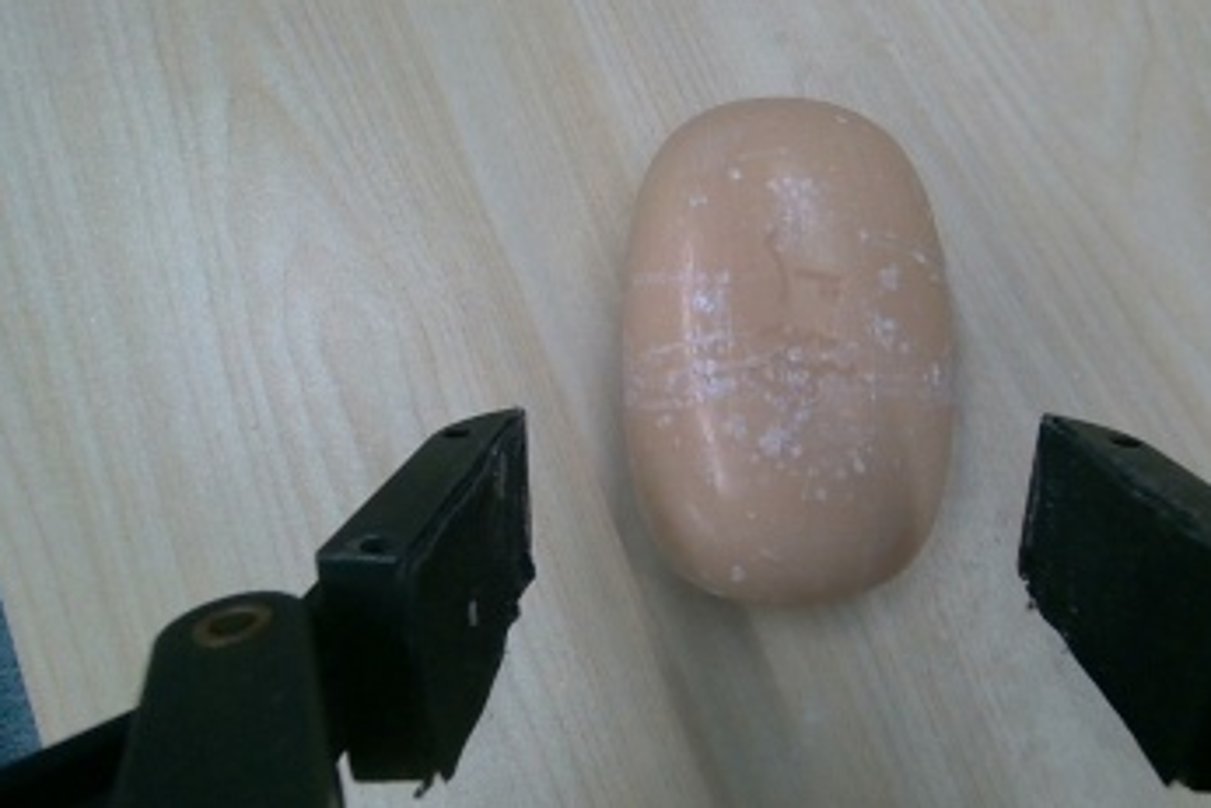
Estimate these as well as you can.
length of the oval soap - 9.0cm.
